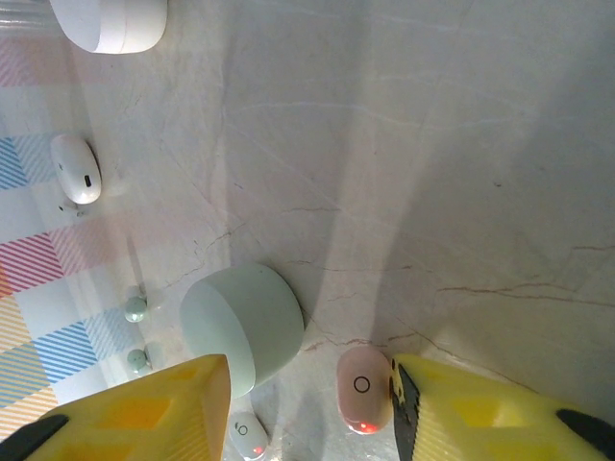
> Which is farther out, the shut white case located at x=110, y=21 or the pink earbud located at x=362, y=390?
The shut white case.
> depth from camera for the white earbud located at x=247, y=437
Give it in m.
0.175 metres from the camera.
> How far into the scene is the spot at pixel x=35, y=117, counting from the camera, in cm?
Somewhere near 38.8 centimetres.
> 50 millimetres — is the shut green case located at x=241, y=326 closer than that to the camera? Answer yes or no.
no
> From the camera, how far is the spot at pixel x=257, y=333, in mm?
111 millimetres from the camera.
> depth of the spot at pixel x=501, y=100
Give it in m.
About 0.063 metres from the camera.
